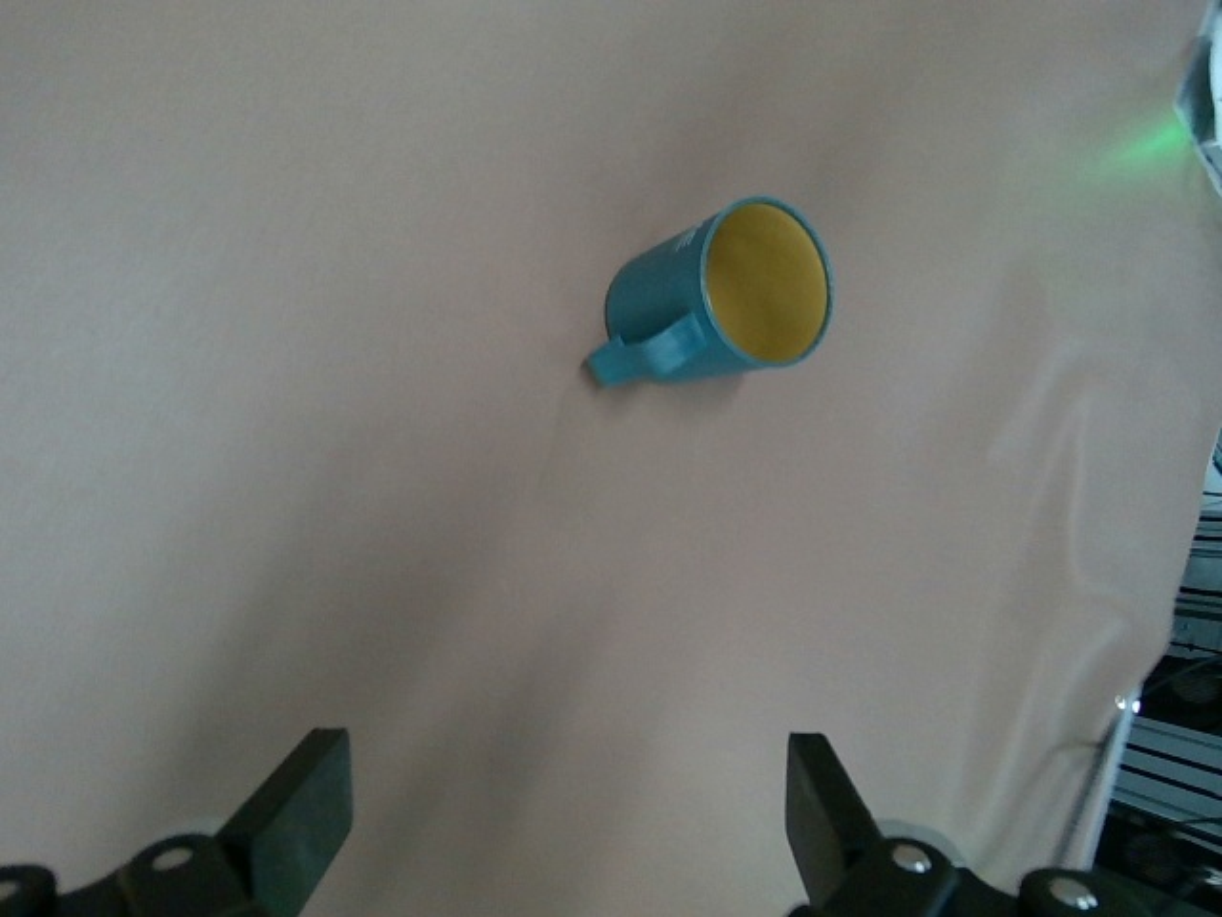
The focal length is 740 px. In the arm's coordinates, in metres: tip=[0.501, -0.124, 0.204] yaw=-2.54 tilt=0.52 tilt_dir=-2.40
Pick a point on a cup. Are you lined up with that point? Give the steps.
Cup: at (732, 297)
Where the gripper would land: (378, 598)
Error right in the image: about 0.175 m
Error up in the image: about 0.145 m
Image right, in the arm's axes = (cos(yaw), sin(yaw)) = (cos(-2.54), sin(-2.54)) = (-0.824, -0.566)
Image up, in the arm's axes = (-sin(yaw), cos(yaw)) = (0.566, -0.824)
Move = error right * image right + error up * image up = 0.175 * (-0.824, -0.566) + 0.145 * (0.566, -0.824) = (-0.062, -0.219) m
Target = tip + move = (0.501, -0.124) + (-0.062, -0.219) = (0.439, -0.343) m
Distance to move = sqrt((-0.062)^2 + (-0.219)^2) = 0.228 m
Lined up (within 0.02 m)? 0.228 >= 0.02, so no
